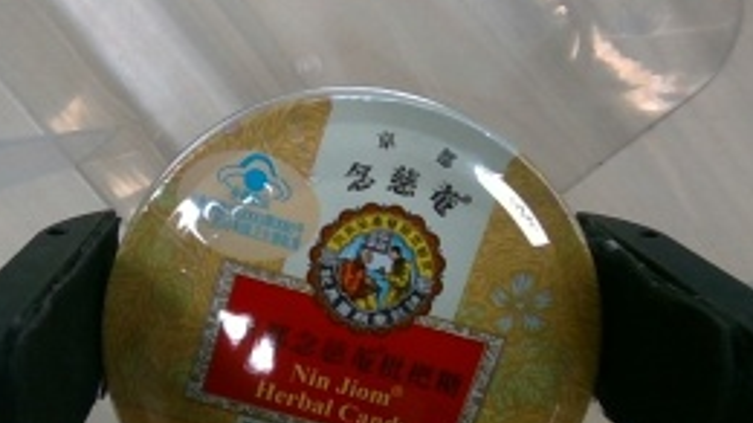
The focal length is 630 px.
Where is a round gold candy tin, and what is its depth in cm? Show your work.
Pixel: (351, 334)
Endpoints: (105, 324), (598, 324)
Apparent size = 598 - 105 = 493 px
True size ~ 6.6 cm
Depth = focal length * true size / apparent size = 630 * 6.6 / 493 = 8.4 cm
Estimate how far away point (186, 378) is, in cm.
8.4
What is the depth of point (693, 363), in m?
0.070
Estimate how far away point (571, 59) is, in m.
0.173
